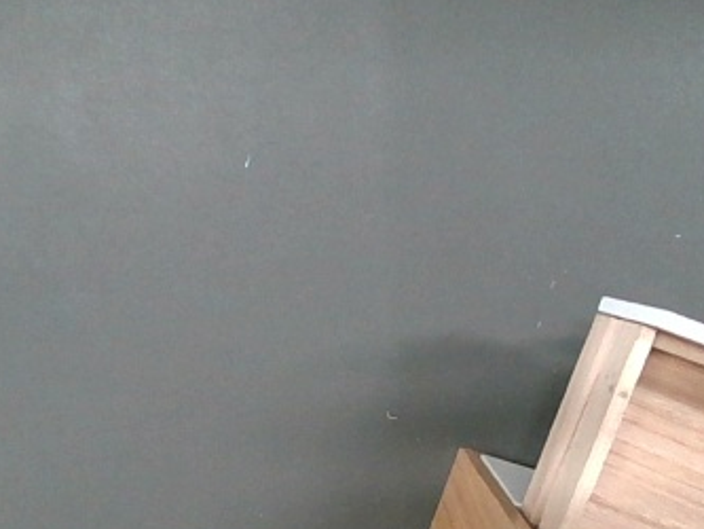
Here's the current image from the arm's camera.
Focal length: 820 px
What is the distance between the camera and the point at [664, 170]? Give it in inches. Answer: Roughly 23.2 inches
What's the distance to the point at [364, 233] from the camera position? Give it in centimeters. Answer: Roughly 58.1 centimeters
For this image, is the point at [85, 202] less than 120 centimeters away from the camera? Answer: Yep
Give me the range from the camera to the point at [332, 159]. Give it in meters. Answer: Roughly 0.576 meters
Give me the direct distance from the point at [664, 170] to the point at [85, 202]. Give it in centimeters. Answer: Roughly 40.3 centimeters
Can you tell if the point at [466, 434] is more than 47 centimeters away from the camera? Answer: Yep
